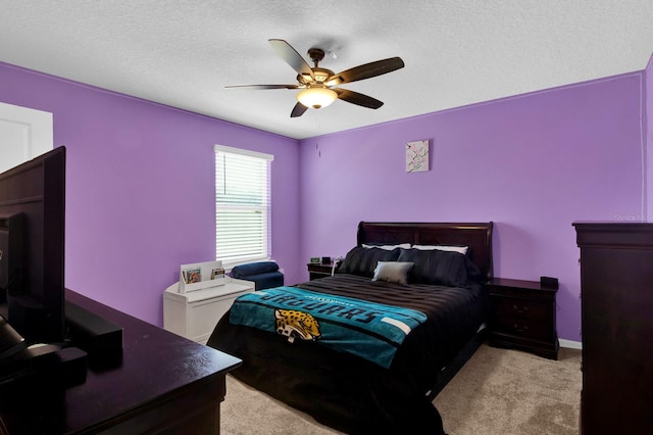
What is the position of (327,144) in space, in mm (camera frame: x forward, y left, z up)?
(5055, -8, 1089)

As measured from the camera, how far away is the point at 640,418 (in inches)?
45.6

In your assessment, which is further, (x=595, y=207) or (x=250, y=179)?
(x=250, y=179)

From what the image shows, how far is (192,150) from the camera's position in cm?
394

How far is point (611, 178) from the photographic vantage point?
119 inches

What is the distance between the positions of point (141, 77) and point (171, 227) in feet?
5.09

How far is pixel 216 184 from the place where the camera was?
4234mm

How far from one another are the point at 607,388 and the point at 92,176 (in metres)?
3.84

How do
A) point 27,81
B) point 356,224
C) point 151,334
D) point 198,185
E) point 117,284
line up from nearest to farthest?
point 151,334
point 27,81
point 117,284
point 198,185
point 356,224

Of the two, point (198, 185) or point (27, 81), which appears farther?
point (198, 185)

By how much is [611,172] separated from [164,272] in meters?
4.48

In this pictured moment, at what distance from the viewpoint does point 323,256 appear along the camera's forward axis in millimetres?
5031

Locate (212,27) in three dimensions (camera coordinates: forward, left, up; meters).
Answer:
(2.23, 0.75, 1.25)

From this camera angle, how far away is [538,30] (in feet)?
7.41

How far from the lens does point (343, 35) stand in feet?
7.64

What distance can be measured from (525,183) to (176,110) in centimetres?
383

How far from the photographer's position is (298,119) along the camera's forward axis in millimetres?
4309

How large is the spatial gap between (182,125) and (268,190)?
1482mm

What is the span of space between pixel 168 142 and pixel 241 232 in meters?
1.45

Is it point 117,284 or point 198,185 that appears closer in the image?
point 117,284

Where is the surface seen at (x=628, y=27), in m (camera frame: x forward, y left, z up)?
(2.22, -1.98, 1.25)

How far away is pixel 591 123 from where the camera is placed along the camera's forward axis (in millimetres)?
3131

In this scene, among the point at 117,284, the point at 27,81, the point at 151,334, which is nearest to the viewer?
the point at 151,334
